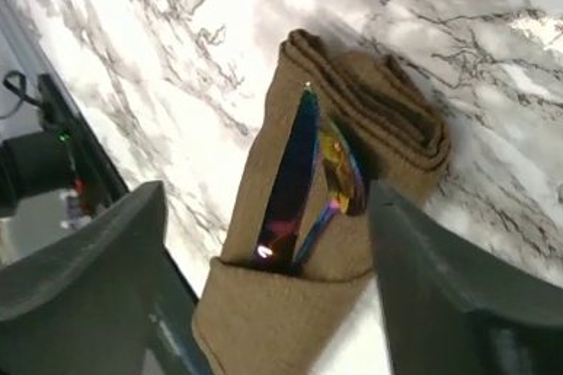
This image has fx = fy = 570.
> How far forward is the napkin located at (x=264, y=326), measured from the fingertips along where the gripper points?
3 centimeters.
